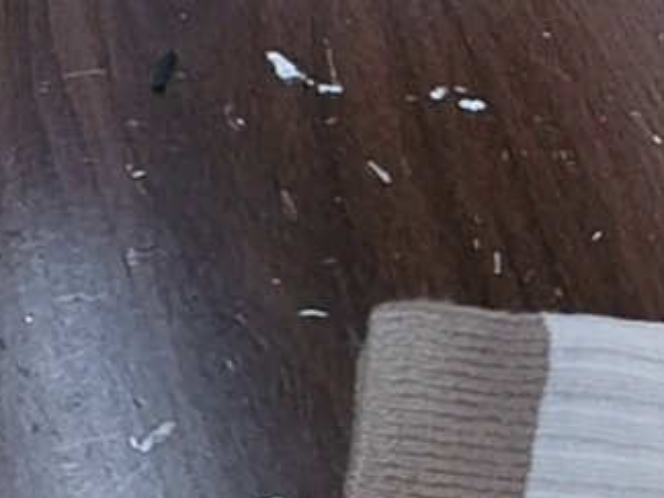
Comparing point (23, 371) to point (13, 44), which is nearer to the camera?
point (23, 371)

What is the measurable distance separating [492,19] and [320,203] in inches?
2.25

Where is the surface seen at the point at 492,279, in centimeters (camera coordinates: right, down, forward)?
(2.8, 0.5, 11.7)

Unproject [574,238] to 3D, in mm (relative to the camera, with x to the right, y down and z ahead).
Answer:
(44, -2, 120)

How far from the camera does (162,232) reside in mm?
122

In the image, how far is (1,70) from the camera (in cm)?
13.8

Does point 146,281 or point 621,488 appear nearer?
point 621,488

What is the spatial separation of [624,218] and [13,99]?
0.125 meters

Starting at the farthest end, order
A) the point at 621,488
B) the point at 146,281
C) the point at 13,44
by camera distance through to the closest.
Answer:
the point at 13,44 → the point at 146,281 → the point at 621,488

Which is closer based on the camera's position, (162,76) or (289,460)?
(289,460)

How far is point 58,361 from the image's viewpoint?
0.113 meters

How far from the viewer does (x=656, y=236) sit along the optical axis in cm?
12.0

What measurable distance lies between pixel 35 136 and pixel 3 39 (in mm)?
31

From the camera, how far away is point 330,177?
125 mm

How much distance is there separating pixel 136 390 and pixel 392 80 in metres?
0.075

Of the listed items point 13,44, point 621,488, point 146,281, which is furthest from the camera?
point 13,44

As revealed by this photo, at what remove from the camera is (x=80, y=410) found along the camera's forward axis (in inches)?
4.30

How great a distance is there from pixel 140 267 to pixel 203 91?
0.038 m

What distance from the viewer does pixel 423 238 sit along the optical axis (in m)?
0.120

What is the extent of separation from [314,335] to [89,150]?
5.7 centimetres

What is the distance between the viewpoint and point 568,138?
0.422 ft

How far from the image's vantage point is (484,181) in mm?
125

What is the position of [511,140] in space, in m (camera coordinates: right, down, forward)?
(0.034, -0.021, 0.128)
